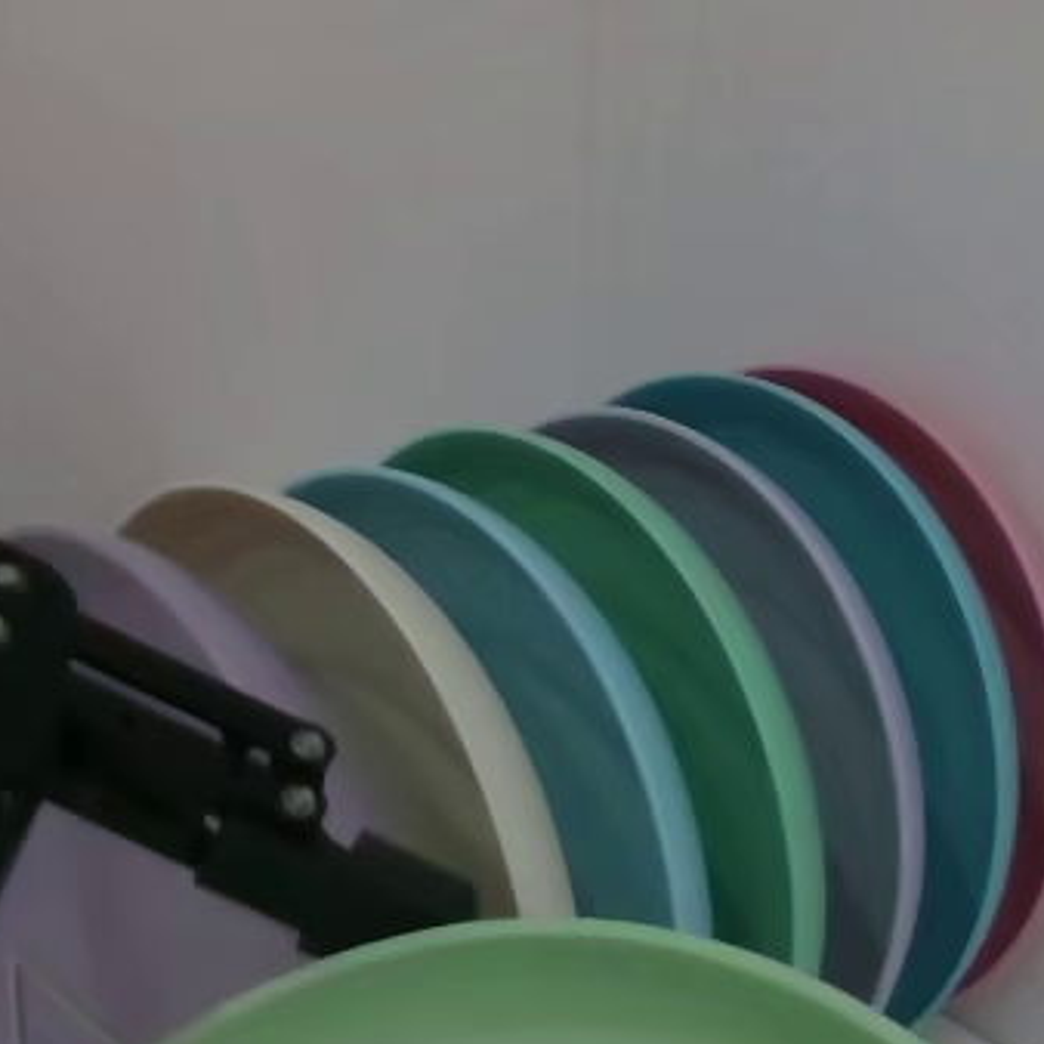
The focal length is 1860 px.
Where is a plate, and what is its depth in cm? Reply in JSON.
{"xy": [684, 625], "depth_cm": 41.6}
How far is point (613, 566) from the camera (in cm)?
42.8
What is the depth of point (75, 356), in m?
0.796
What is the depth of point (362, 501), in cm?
43.4
